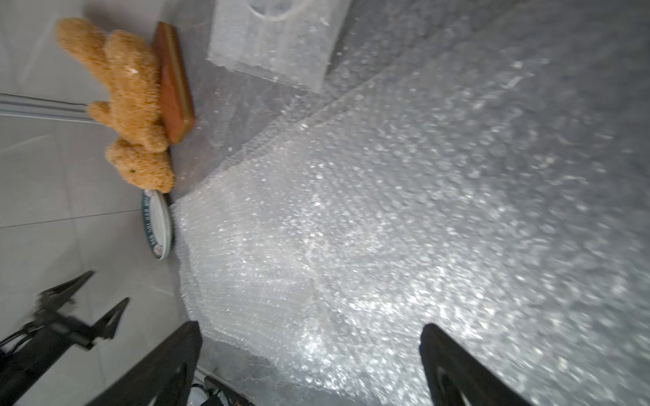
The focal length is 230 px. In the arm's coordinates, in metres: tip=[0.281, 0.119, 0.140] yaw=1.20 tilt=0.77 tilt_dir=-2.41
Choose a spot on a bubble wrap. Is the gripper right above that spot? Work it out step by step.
Bubble wrap: at (450, 203)
Going straight down, the gripper lands at: (415, 251)
Error right in the image: about 0.022 m
Error up in the image: about 0.041 m
Image right, in the arm's axes = (cos(yaw), sin(yaw)) = (cos(1.20), sin(1.20)) = (0.362, 0.932)
Image up, in the arm's axes = (-sin(yaw), cos(yaw)) = (-0.932, 0.362)
Move = error right * image right + error up * image up = 0.022 * (0.362, 0.932) + 0.041 * (-0.932, 0.362) = (-0.030, 0.035) m
New position = tip + move = (0.281, 0.119) + (-0.030, 0.035) = (0.251, 0.154) m
Distance to move = sqrt((-0.030)^2 + 0.035^2) = 0.046 m
Lined up (within 0.02 m)? 0.046 >= 0.02, so no
